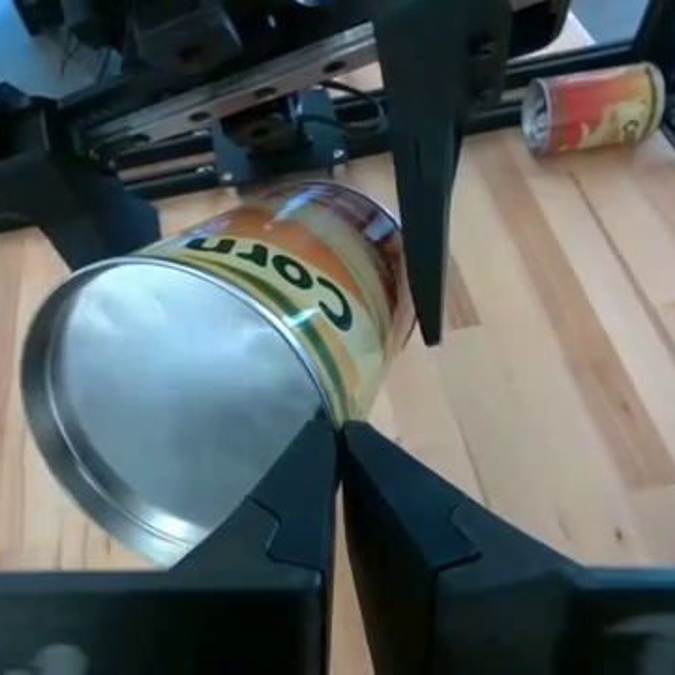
Q: Width across the orange-printed can at column 597, row 109, please.
a. 24 centimeters b. 4 centimeters c. 7 centimeters d. 13 centimeters
A: c.
Q: The orange-printed can at column 597, row 109 is how far from the camera?
a. 53 centimeters b. 113 centimeters c. 25 centimeters
A: a.
